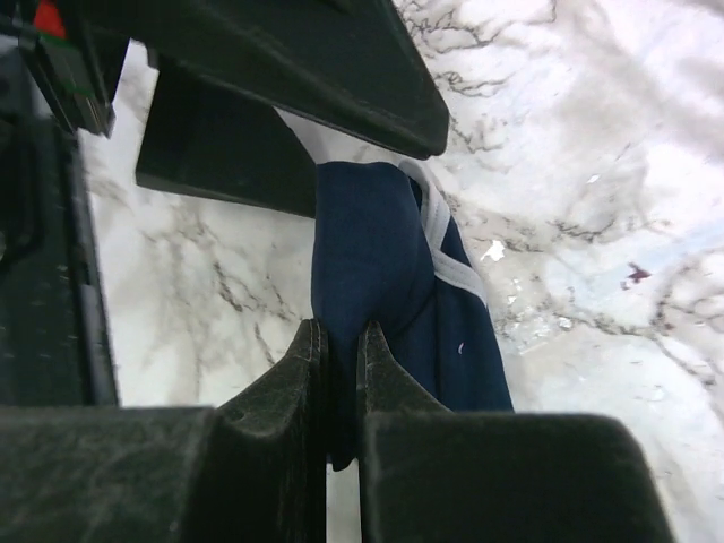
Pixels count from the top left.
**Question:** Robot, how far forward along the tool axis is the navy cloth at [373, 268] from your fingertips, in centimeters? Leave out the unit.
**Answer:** 0.6

